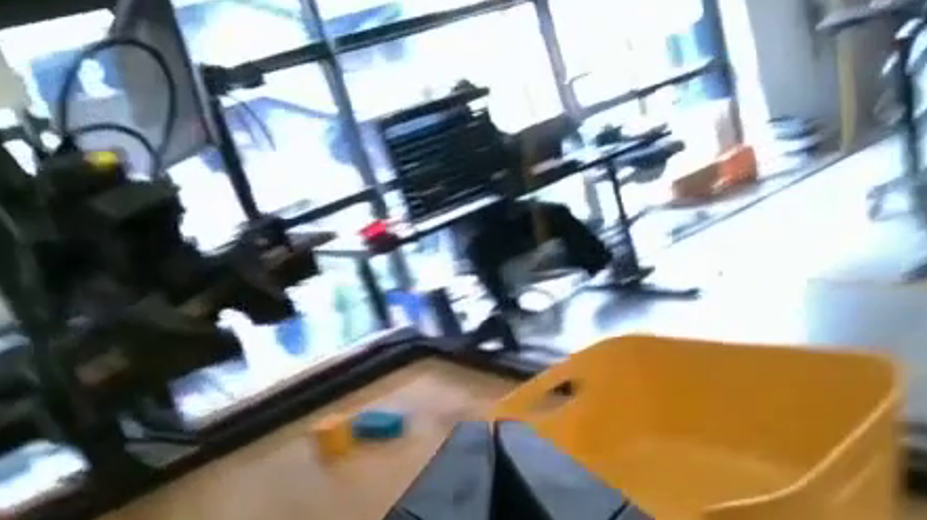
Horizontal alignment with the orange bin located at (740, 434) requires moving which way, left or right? My answer: right.
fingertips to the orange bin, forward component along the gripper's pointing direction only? I'd say 272 mm.
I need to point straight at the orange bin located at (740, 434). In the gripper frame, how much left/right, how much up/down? It's 174 mm to the right and 150 mm down in the gripper's frame.
